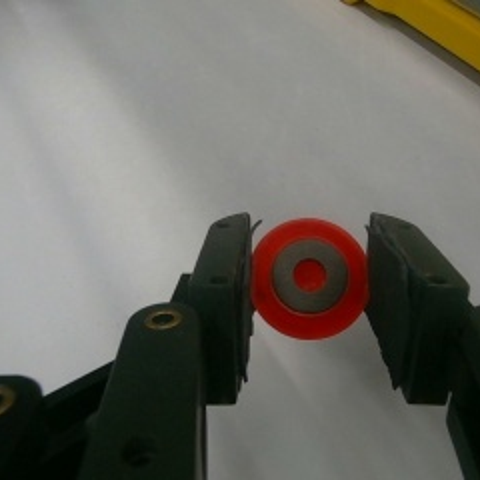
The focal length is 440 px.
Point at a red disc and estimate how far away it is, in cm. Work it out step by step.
Location: (303, 325)
Endpoints: (310, 219), (310, 339)
Apparent size = 339 − 219 = 120 px
Real size ≈ 2.4 cm
Depth = focal length × real size ÷ apparent size = 440 × 2.4 ÷ 120 = 8.8 cm
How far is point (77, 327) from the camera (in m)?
0.15
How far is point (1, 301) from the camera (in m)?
0.15
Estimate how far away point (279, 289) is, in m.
0.09
